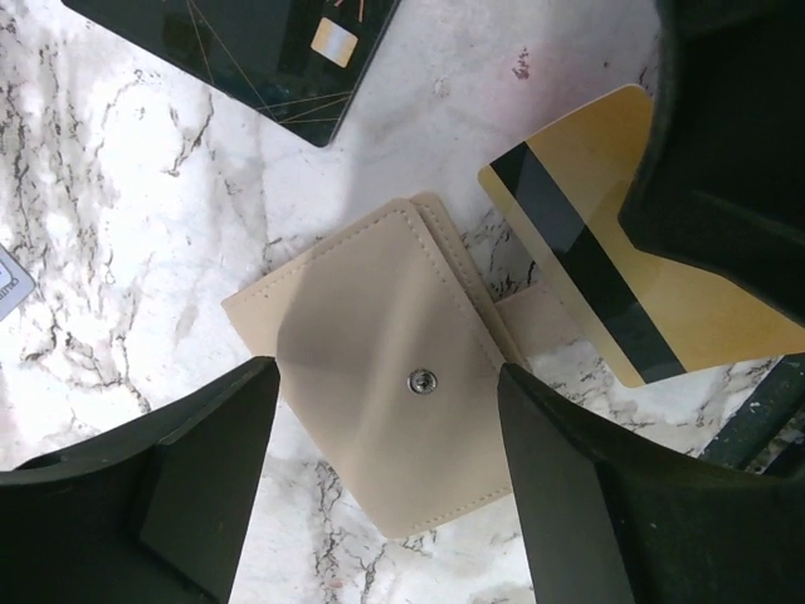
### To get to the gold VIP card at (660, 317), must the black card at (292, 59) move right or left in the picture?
right

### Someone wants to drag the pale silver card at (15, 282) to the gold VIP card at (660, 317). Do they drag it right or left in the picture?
right

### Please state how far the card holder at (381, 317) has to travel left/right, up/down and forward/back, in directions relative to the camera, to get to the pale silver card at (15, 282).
left: 141 mm; up: 13 mm; forward: 37 mm

